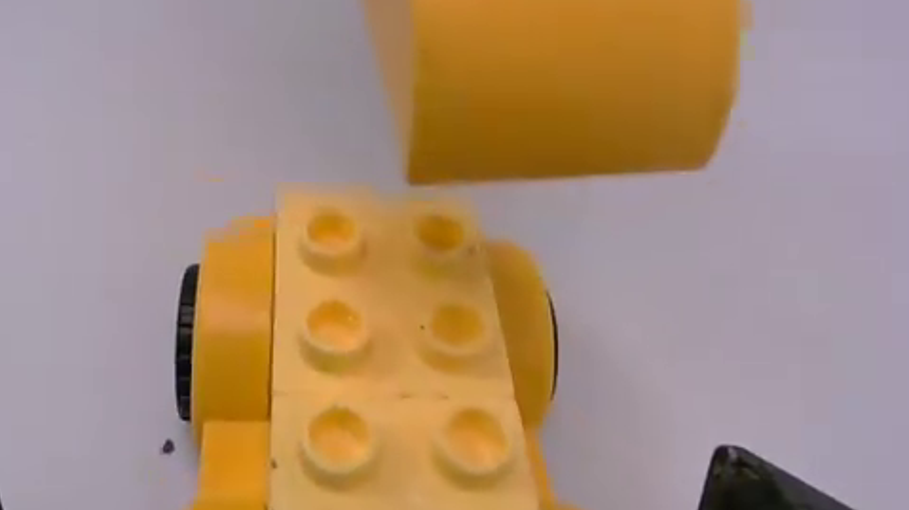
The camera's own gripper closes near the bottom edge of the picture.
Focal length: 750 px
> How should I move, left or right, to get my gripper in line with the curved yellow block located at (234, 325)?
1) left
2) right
1
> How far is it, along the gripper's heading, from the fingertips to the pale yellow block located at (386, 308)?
0.7 inches
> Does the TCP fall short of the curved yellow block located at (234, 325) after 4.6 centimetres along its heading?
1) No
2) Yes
1
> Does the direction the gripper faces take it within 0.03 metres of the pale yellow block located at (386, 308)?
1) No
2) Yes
2
